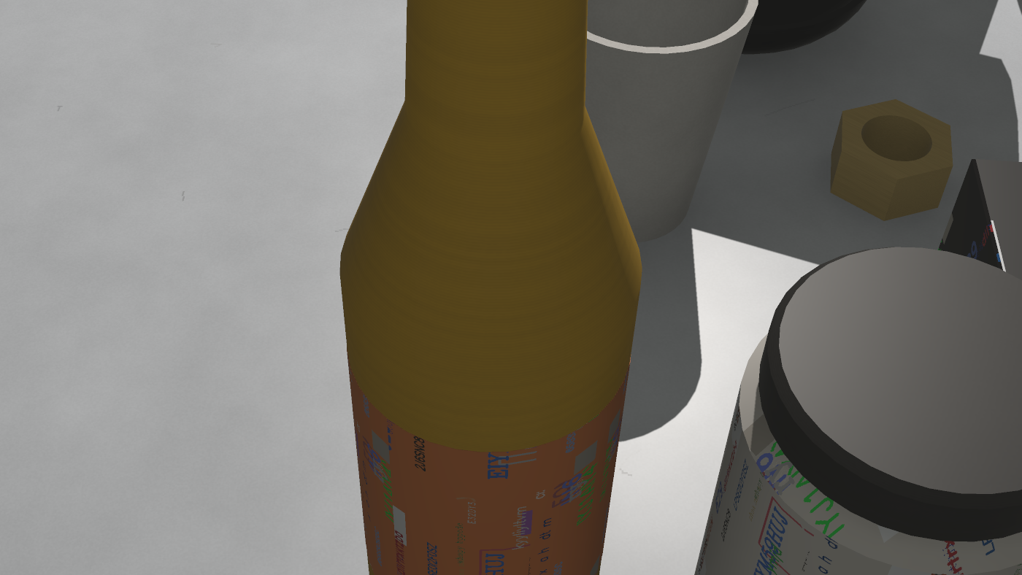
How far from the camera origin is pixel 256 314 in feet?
1.439

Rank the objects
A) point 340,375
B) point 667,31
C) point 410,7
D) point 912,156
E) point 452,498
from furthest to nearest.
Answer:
1. point 912,156
2. point 667,31
3. point 340,375
4. point 452,498
5. point 410,7

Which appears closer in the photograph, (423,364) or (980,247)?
(423,364)

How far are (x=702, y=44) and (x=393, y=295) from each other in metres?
0.186

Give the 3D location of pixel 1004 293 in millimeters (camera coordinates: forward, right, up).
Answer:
(281, 104, -1)

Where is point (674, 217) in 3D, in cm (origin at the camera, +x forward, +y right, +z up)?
(46.4, 5.7, 2.4)

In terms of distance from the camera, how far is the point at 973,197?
1.257 ft

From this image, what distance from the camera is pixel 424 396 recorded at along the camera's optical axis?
254 mm

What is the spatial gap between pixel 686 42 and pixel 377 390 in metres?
0.235

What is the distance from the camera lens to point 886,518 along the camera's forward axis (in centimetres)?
25.4

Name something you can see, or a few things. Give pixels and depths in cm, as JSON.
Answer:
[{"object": "nut", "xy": [882, 176], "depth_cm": 46.5}]

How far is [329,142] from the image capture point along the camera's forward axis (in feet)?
1.632

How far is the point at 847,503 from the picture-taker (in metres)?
0.257

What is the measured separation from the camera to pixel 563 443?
0.267 metres

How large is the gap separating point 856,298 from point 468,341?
0.288ft

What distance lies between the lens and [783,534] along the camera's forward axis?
0.897ft

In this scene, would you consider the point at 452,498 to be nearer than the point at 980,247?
Yes

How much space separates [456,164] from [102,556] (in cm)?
20.6
